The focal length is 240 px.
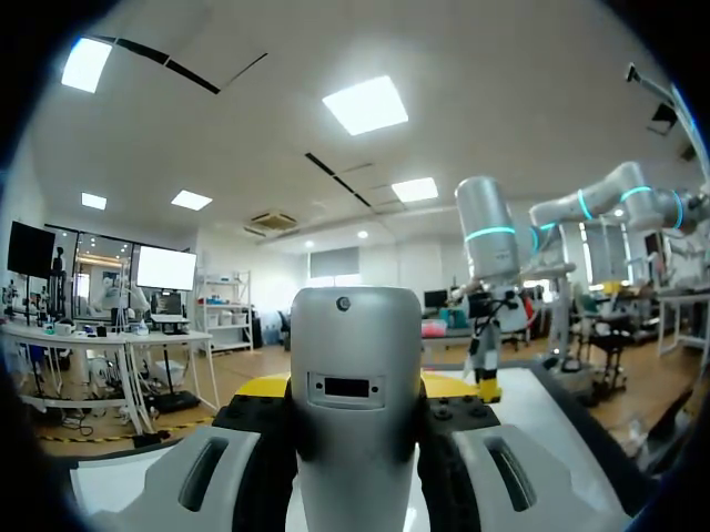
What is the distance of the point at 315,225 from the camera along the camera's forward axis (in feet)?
15.57

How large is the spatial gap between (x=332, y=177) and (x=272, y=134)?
1.14 meters

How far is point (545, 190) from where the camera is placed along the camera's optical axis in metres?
2.85

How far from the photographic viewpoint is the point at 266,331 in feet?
17.35

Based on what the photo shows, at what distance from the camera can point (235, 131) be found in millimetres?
1752

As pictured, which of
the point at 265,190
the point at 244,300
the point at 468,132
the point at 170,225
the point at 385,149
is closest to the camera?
the point at 468,132

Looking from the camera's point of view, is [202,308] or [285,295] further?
[285,295]

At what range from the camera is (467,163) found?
253.5 centimetres

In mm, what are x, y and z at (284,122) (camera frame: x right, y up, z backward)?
(-711, 1427, -1789)

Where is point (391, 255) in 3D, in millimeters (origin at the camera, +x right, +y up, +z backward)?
(723, 445, -5513)

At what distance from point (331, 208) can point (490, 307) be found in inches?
153.35

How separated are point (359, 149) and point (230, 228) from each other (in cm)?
350.3

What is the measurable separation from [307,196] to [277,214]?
0.86m

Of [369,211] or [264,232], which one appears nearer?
[369,211]

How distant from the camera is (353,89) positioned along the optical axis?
1412 mm

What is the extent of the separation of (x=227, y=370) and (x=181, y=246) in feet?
10.78

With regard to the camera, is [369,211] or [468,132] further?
[369,211]

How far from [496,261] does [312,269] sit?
5.89 m

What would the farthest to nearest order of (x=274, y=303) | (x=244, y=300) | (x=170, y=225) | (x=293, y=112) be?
(x=274, y=303) > (x=244, y=300) > (x=170, y=225) > (x=293, y=112)

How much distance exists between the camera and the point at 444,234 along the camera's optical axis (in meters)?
5.13

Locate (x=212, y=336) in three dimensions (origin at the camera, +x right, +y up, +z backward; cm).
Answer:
(-122.4, -51.5, -162.2)

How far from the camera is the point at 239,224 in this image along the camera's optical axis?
4.22 meters

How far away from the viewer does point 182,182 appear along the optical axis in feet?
7.72
